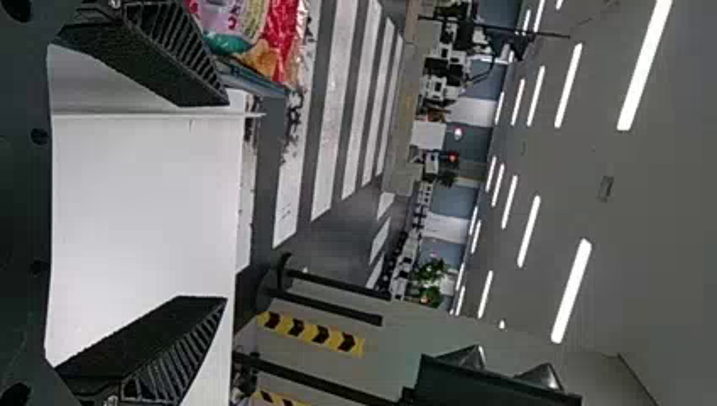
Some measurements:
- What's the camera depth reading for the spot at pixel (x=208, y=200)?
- 0.6 m
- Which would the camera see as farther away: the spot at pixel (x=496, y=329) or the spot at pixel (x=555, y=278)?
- the spot at pixel (x=555, y=278)
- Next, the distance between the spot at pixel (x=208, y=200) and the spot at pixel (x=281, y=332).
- 2.2 m
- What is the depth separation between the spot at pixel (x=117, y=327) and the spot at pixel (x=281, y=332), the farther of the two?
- 2.2 m
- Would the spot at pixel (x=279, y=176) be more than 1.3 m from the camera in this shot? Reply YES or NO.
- YES
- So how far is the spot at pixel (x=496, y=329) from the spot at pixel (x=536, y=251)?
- 3.1 m
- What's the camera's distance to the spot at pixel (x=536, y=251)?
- 5.6 m
